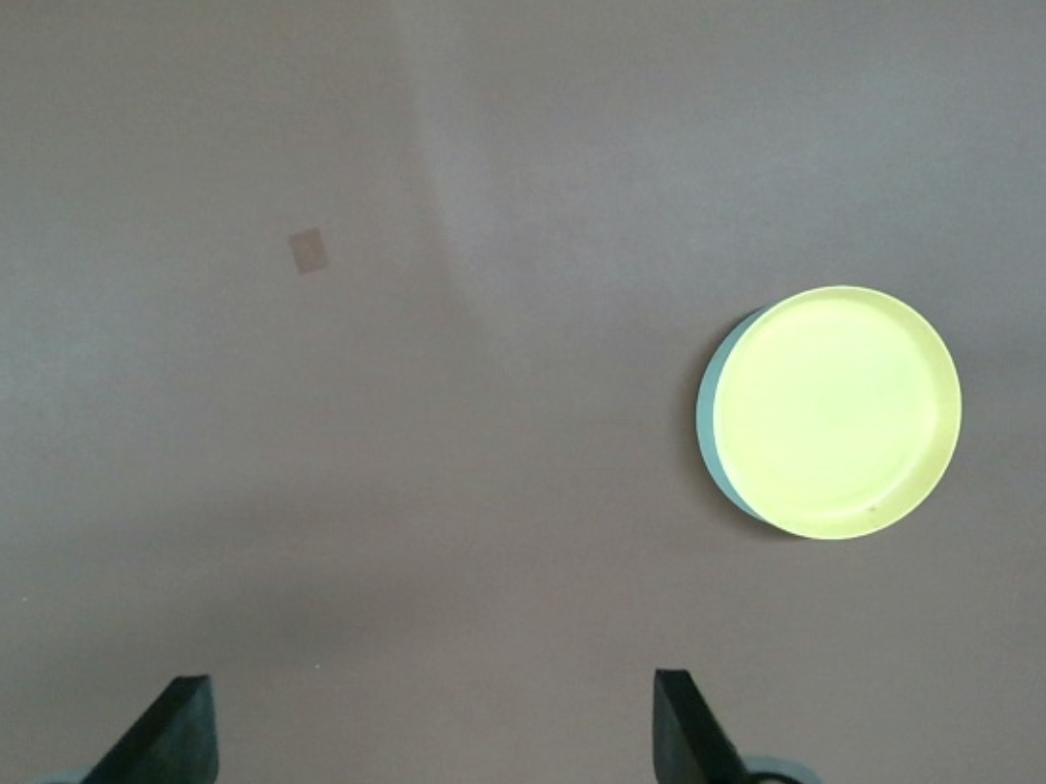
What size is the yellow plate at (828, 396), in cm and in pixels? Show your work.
Physical size ≈ 19.9 cm
Opposite edges: (698, 413), (960, 413)
Size in the image = 960 - 698 = 262 px
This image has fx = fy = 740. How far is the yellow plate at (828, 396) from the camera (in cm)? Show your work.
Distance from the camera = focal length * physical size / size in the image = 740 * 19.9 / 262 = 56.2 cm
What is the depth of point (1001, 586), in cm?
58.8
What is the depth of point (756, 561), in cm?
58.0
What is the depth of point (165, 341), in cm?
55.0
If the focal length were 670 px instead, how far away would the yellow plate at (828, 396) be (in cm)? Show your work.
Distance from the camera = focal length * physical size / size in the image = 670 * 19.9 / 262 = 50.9 cm
